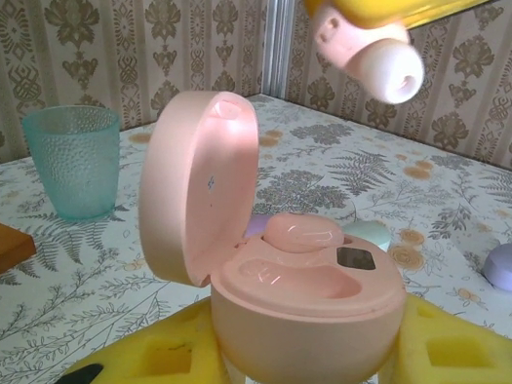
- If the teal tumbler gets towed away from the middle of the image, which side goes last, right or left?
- right
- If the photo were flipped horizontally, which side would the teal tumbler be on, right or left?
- right
